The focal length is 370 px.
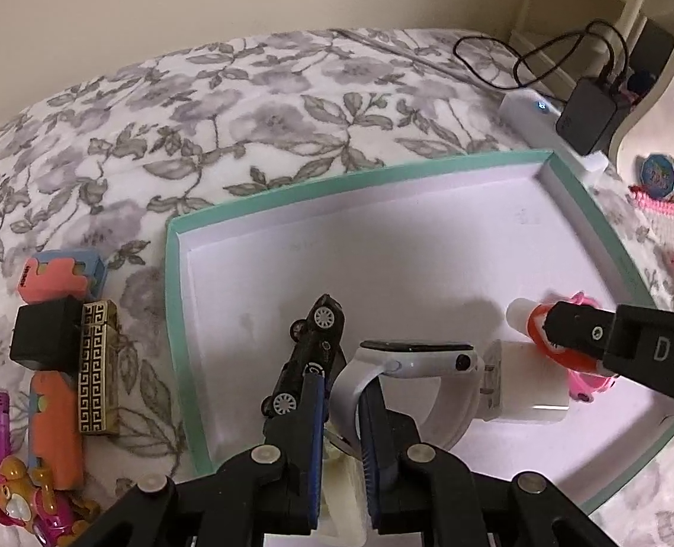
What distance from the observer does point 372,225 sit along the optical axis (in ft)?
0.772

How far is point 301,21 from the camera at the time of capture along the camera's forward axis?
0.405 m

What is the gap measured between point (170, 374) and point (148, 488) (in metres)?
0.137

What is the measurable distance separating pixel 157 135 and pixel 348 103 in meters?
0.175

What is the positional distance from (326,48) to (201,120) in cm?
18.3

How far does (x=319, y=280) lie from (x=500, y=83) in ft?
1.123

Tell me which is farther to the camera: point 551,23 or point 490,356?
point 551,23

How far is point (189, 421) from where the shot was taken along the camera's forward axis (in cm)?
14.8

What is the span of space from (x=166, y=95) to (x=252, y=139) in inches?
5.51

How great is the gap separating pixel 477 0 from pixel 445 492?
24.70 inches

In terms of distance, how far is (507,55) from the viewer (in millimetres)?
409

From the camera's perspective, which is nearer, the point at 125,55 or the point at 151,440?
the point at 151,440

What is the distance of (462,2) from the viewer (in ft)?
1.390

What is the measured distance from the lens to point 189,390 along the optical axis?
16.1cm

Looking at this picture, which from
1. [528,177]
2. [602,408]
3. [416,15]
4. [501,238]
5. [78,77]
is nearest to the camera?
[602,408]

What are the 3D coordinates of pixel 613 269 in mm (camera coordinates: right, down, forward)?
(208, -6, 217)

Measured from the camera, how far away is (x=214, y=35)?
1.256ft

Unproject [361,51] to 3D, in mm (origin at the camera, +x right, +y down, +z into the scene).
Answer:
(29, -260, 369)

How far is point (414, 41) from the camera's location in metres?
0.397

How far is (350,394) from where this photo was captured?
4.31 inches

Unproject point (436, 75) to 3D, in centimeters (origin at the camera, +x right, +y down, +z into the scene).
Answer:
(10.9, -22.0, 35.0)

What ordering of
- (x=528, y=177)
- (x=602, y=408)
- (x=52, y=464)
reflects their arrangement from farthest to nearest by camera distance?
(x=528, y=177) → (x=602, y=408) → (x=52, y=464)

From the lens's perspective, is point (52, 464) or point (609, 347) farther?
point (52, 464)
